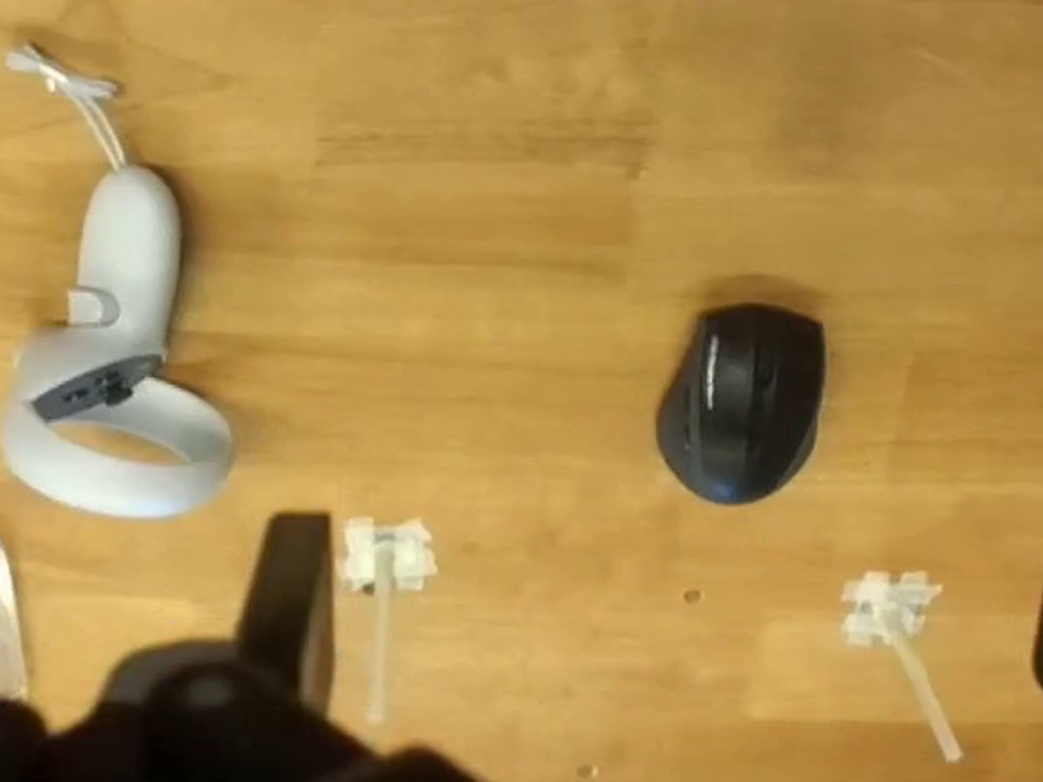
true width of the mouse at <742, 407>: 0.066 metres
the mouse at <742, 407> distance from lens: 0.566 metres
